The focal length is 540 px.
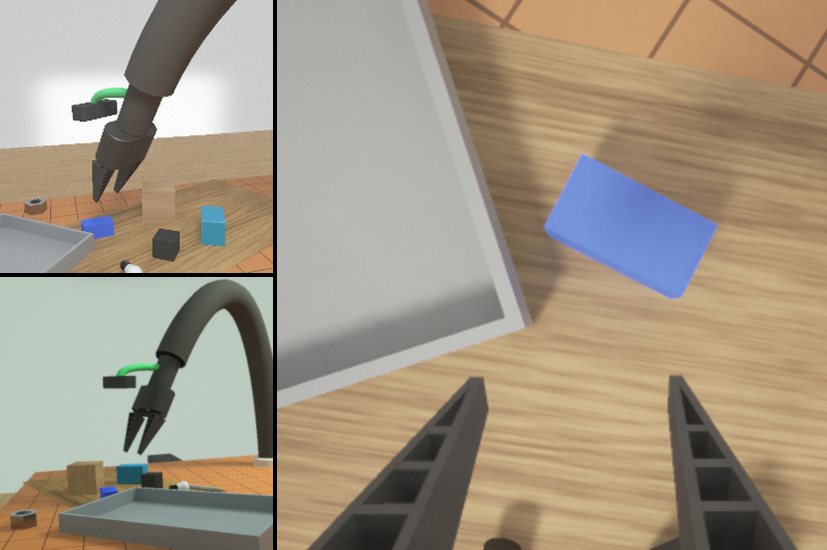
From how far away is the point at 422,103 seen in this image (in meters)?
0.211

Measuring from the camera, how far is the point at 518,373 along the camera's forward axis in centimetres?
20.5

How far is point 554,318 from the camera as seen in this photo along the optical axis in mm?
206

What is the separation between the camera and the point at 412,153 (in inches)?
8.27

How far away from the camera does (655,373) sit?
20.2cm

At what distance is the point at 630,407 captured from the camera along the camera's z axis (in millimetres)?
201

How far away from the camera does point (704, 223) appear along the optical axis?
0.589ft
